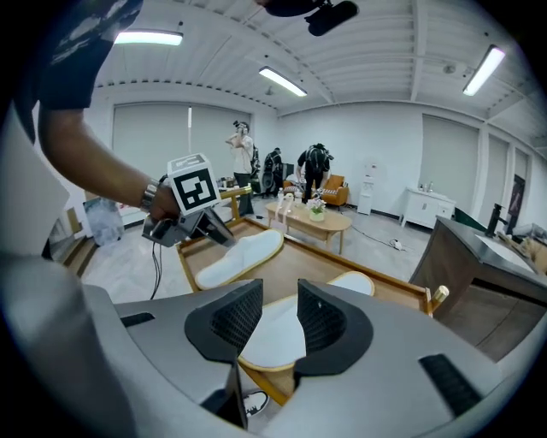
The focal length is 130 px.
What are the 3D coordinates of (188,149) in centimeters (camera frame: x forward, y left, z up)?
(238.8, 210.3, 157.6)

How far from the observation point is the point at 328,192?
2.93 meters

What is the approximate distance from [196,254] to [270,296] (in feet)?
0.87

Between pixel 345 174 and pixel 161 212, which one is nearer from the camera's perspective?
pixel 161 212

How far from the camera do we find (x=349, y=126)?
2517 mm

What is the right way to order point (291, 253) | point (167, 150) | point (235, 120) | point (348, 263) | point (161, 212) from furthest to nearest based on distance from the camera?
point (235, 120) → point (167, 150) → point (291, 253) → point (348, 263) → point (161, 212)

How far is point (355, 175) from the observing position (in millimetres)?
2810

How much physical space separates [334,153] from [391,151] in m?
1.38

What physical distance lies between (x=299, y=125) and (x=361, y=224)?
325.7 cm

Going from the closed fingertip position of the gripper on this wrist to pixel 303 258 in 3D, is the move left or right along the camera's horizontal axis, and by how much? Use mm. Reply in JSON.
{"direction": "right", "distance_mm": 69}

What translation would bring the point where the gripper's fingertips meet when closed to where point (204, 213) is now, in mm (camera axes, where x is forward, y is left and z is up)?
(93, 120, 61)

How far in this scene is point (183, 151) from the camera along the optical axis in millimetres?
2320

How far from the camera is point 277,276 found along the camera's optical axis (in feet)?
0.91

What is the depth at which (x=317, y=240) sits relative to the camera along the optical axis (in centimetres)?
166.1

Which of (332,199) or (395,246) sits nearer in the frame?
(395,246)

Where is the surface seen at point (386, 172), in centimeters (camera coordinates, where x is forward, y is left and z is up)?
(231.1, -238.6, 102.0)

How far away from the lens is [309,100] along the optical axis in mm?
2759

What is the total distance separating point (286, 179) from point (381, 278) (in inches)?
149.44

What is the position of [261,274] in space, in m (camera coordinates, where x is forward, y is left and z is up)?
(0.286, 0.044, -0.132)

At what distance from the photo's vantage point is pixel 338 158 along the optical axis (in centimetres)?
297.8

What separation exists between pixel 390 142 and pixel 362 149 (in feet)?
2.15

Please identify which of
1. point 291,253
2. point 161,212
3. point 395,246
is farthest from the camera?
point 395,246

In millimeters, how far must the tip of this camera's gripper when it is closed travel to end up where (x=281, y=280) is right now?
183

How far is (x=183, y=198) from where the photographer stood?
0.16 metres

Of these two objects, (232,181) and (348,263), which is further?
(232,181)

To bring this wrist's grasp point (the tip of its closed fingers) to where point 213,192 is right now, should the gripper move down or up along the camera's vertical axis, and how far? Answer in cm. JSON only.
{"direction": "up", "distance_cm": 9.3}

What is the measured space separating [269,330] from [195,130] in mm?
3671
